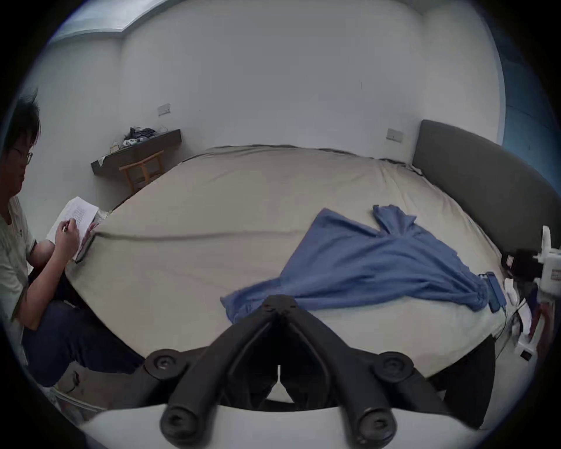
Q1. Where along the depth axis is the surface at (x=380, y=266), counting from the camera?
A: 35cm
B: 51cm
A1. A

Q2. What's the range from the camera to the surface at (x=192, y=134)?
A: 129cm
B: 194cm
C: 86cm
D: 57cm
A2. A

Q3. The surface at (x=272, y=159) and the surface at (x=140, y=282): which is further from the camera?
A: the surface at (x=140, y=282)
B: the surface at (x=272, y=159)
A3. B

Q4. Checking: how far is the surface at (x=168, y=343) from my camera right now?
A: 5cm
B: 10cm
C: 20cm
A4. C

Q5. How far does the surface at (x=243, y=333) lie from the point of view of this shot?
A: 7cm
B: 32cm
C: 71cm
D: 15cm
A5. A

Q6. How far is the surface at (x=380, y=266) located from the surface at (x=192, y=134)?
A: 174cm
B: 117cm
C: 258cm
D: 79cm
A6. A

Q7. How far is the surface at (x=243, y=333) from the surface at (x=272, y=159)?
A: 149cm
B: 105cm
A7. B

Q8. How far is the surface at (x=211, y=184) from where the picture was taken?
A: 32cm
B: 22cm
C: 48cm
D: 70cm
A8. D

